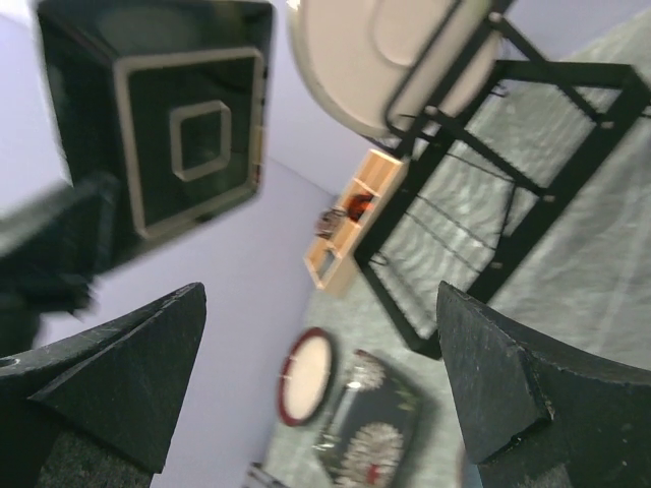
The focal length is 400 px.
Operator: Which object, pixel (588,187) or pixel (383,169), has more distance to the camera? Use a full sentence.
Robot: Of pixel (588,187) and pixel (383,169), the more remote from the camera is pixel (383,169).
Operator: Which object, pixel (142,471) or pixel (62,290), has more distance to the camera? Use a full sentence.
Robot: Of pixel (142,471) and pixel (62,290), the more remote from the camera is pixel (62,290).
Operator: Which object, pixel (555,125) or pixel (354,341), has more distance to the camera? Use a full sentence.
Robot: Of pixel (555,125) and pixel (354,341), the more remote from the camera is pixel (354,341).
